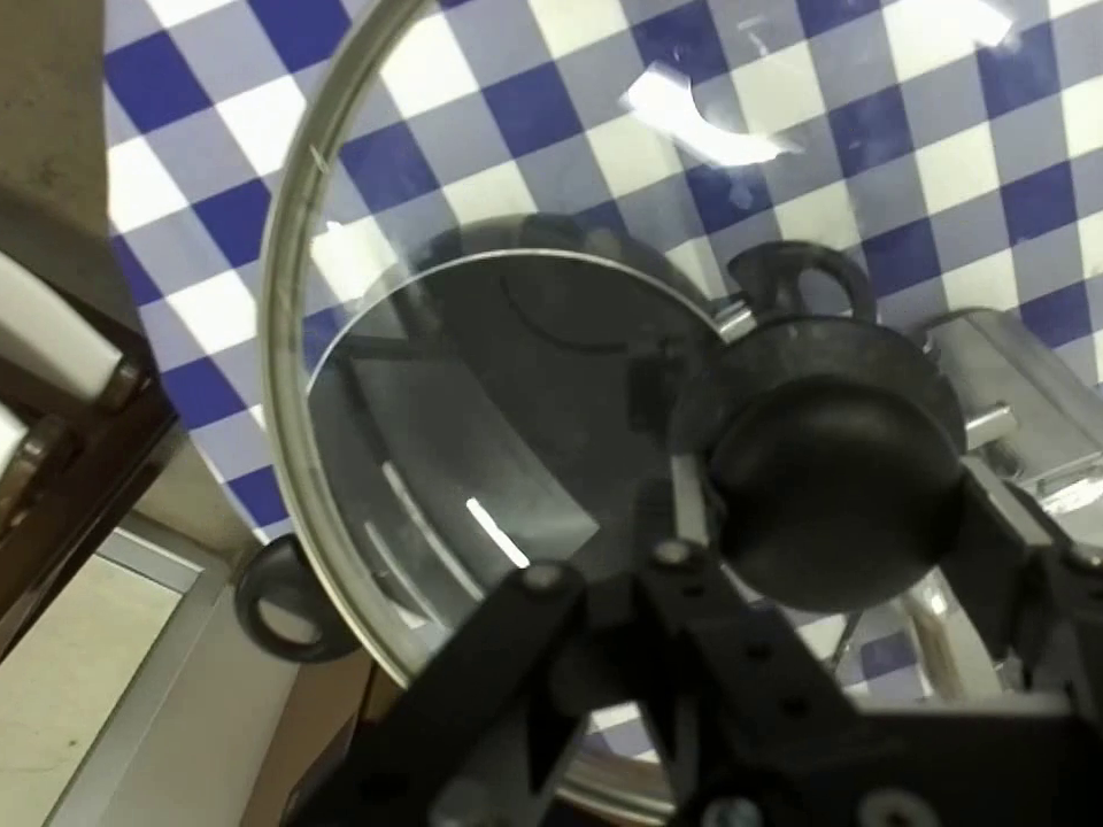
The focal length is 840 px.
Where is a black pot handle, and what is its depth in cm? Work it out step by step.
Location: (275, 581)
Edges: (253, 557), (316, 662)
Apparent size = √((316 − 253)² + (662 − 557)²) = 122 px
Physical size ≈ 7.2 cm
Depth = focal length × physical size ÷ apparent size = 840 × 7.2 ÷ 122 = 49.6 cm
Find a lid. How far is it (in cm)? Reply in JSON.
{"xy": [1035, 159], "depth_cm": 48.5}
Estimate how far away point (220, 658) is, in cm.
115.8
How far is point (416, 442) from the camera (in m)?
0.216
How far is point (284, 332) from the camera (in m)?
0.198
